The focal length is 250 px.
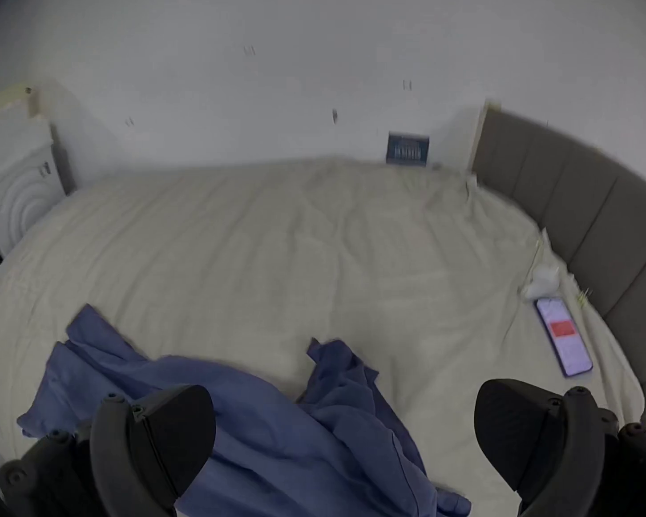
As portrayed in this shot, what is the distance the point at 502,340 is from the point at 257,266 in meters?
0.428

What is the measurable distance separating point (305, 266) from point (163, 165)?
1.049 m

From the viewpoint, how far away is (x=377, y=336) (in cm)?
33.7

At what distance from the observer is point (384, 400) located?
0.840 feet

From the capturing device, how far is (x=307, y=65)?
76.7 centimetres

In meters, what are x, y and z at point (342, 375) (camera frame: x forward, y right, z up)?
(0.265, 0.020, -0.132)

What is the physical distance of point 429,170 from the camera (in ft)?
2.660

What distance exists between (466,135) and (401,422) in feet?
3.570

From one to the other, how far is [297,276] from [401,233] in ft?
0.793

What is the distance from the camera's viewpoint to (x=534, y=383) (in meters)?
0.246

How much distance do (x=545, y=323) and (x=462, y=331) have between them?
17.4cm

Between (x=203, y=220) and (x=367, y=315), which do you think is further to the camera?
(x=203, y=220)

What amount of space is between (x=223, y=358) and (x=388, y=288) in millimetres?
275

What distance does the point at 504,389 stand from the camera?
63 millimetres

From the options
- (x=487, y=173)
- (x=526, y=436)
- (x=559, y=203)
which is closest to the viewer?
(x=526, y=436)

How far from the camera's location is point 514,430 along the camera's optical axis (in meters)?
0.051

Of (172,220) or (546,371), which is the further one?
(172,220)

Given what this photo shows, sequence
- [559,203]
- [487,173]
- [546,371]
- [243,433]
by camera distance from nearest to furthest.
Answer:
[243,433] < [546,371] < [559,203] < [487,173]

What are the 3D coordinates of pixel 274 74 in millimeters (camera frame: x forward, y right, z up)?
(789, -202, 697)

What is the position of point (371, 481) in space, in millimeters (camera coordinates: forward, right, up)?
(167, 38, -203)

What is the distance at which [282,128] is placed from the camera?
0.930 metres

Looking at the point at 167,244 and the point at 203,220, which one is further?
the point at 203,220

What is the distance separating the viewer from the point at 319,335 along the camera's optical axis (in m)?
0.341
